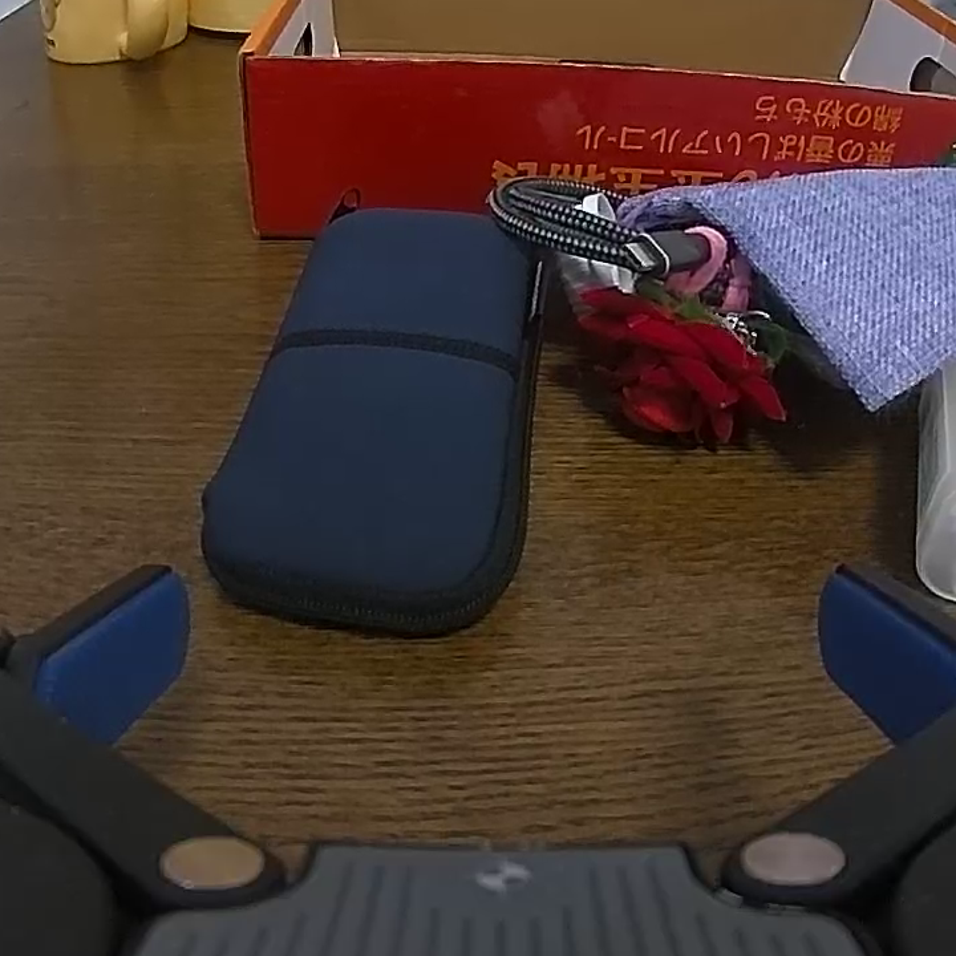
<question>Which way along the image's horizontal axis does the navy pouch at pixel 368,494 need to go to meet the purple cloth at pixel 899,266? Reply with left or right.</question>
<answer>Right</answer>
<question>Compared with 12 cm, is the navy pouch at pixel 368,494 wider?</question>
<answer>No</answer>
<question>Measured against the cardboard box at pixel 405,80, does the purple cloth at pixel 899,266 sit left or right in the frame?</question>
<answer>Right</answer>
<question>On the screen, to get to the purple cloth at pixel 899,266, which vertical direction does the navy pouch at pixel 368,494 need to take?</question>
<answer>Up</answer>
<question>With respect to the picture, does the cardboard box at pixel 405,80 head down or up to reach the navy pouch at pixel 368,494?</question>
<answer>Down</answer>
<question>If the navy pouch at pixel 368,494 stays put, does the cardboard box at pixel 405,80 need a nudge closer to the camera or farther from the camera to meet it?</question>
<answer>Closer</answer>
